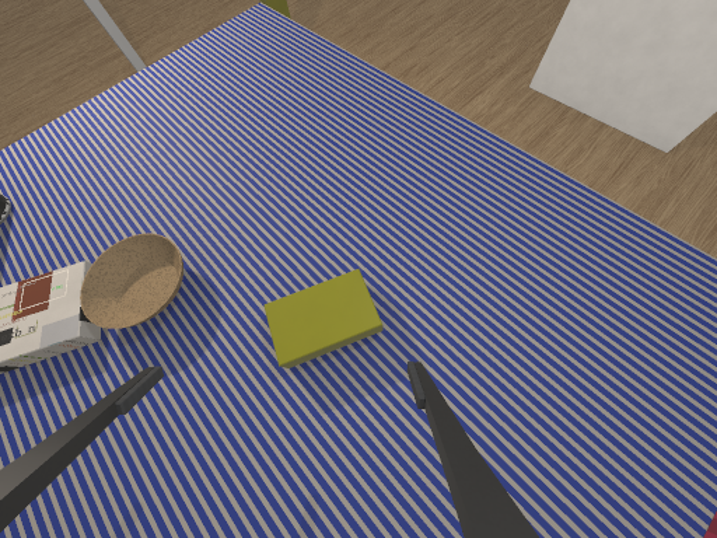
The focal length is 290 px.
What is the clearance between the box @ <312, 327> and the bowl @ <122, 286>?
8.2 cm
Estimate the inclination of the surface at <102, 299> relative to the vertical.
41°
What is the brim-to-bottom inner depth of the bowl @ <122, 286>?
2.2 cm
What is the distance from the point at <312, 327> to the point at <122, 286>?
20.3 cm
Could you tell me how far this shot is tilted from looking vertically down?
24°
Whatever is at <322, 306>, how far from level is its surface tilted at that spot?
0°
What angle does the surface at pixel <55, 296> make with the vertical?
90°
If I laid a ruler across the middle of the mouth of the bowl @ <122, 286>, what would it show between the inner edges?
8.9 cm
